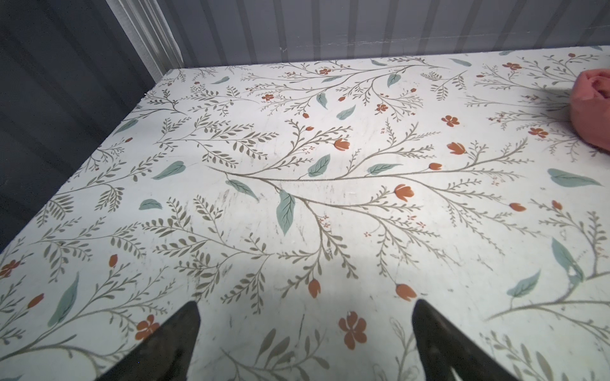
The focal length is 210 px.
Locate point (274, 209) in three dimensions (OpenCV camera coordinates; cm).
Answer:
(-2.5, 1.5, 17.6)

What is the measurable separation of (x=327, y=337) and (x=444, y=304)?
0.072 m

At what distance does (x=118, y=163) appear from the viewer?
0.736ft

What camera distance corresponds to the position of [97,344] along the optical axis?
13.0cm

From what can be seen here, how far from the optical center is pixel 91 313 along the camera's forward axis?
0.140 m

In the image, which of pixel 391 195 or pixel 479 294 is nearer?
pixel 479 294

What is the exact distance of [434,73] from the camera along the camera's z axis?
0.275m

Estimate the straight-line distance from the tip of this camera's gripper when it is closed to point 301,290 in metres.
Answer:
0.045

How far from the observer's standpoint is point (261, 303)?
13.6 cm

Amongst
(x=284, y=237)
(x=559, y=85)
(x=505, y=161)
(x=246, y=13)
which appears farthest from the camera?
(x=246, y=13)

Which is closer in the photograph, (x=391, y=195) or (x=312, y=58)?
(x=391, y=195)

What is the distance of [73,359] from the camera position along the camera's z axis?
0.126 metres

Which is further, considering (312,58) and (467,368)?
(312,58)

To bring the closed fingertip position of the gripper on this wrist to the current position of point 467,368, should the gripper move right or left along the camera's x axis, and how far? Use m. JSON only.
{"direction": "right", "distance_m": 0.049}

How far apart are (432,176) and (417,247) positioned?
6.6 centimetres

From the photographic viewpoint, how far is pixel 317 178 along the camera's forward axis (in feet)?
0.625

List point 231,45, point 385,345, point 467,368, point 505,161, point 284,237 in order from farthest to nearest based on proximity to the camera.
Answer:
point 231,45, point 505,161, point 284,237, point 385,345, point 467,368

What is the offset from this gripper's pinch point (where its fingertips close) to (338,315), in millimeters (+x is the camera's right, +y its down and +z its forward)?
(21, 19, 34)

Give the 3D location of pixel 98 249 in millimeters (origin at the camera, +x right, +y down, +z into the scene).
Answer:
(-162, 43, 168)

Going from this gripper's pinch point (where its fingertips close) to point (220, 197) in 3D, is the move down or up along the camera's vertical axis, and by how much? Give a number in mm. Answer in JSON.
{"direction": "up", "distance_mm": 45}

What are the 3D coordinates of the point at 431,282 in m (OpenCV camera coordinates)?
(0.079, 0.054, 0.134)

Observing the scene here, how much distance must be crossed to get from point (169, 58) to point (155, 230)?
1.096 feet

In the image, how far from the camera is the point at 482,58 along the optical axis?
28.7 cm

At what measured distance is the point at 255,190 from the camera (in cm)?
18.9

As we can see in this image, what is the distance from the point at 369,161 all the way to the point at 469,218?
8.6 cm

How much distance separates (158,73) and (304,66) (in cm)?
26.0
